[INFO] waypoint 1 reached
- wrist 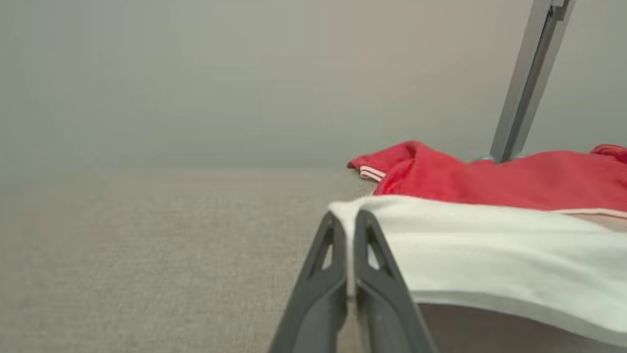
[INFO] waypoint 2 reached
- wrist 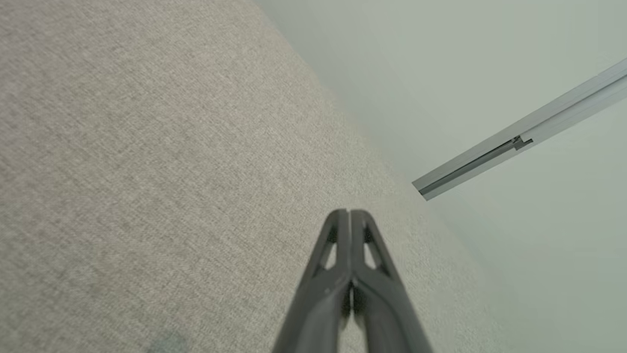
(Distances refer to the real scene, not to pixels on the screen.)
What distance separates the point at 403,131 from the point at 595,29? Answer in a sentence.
The distance is about 36.1cm.

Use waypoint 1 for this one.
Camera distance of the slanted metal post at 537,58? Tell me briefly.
About 55.9cm from the camera.

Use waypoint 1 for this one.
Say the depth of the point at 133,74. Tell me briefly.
Depth: 56.9cm.

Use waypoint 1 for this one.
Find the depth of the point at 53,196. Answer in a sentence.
It's 33.0cm away.

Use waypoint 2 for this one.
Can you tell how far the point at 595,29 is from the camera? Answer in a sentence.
I'd estimate 55.1cm.

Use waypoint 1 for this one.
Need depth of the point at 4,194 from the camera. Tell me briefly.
About 34.1cm.

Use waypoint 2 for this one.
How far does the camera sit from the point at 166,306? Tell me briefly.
Around 15.6cm.

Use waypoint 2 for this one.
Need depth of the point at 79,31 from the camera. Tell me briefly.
Close to 20.1cm.

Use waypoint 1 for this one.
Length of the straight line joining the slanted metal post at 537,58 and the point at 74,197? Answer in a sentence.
That's roughly 64.0cm.

